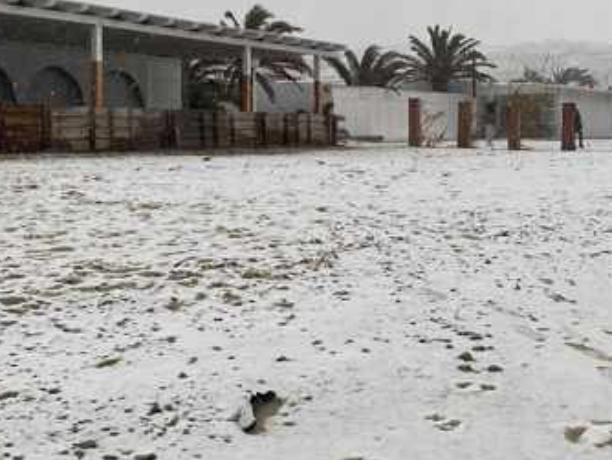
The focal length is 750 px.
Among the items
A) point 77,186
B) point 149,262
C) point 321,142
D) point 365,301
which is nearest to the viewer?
point 365,301

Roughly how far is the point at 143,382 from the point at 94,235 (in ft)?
9.42

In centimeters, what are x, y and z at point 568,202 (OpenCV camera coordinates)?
(277, -29, 767)

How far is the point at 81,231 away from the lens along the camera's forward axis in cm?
566

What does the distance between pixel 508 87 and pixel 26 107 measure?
2594cm

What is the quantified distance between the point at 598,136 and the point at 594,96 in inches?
95.4

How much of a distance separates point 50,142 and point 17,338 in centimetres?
1318

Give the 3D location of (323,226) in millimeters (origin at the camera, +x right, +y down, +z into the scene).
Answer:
(149, -38, 6027)

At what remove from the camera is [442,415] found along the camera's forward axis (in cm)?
257

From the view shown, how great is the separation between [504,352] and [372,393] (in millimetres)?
722

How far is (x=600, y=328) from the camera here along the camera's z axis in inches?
140

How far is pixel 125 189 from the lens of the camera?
319 inches

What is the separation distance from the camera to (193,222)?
613cm

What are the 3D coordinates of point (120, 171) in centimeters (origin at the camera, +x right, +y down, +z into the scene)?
(-240, -79, 1006)

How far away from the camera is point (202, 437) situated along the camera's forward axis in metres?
2.44

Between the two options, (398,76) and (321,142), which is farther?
(398,76)

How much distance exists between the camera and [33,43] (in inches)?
795

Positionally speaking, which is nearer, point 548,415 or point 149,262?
point 548,415

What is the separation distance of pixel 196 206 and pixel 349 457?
16.1ft

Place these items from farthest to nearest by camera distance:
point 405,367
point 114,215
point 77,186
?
point 77,186
point 114,215
point 405,367

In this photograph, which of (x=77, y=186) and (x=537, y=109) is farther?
(x=537, y=109)

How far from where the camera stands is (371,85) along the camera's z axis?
3199cm

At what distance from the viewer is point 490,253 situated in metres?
5.07
